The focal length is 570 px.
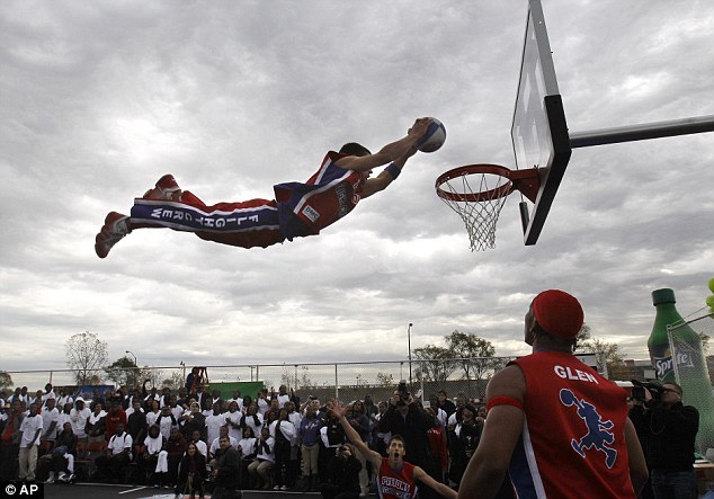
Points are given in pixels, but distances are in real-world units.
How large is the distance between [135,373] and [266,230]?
14.4 metres

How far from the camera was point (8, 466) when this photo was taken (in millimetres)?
12977

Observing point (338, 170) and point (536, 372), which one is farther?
point (338, 170)

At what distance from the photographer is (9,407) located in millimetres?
13586

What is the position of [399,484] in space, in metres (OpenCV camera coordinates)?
(0.43, 2.37, 5.75)

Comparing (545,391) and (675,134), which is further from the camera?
(675,134)

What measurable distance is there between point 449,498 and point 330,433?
6.46 meters

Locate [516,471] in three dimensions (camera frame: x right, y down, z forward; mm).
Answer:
(522, 727, 1869)

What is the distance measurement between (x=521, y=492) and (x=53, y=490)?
41.3 feet

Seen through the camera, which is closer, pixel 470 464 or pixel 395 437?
pixel 470 464

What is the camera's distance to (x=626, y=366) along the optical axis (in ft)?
123

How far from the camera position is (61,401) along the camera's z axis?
51.1 ft

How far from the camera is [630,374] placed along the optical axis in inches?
1139

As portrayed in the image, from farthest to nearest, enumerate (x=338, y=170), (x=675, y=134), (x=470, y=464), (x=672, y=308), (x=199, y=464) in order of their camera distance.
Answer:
(x=672, y=308) > (x=199, y=464) > (x=338, y=170) > (x=675, y=134) > (x=470, y=464)

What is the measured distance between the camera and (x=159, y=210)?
5.52 metres

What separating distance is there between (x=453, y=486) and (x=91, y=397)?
35.3ft

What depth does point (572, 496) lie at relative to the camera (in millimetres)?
1793

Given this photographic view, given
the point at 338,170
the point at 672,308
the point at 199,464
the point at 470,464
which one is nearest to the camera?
the point at 470,464

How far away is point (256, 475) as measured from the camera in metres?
11.5

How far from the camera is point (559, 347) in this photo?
2.07 meters

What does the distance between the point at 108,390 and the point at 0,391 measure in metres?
2.85

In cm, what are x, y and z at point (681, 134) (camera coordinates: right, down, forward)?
(237, -84, 417)

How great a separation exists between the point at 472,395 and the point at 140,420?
817 centimetres
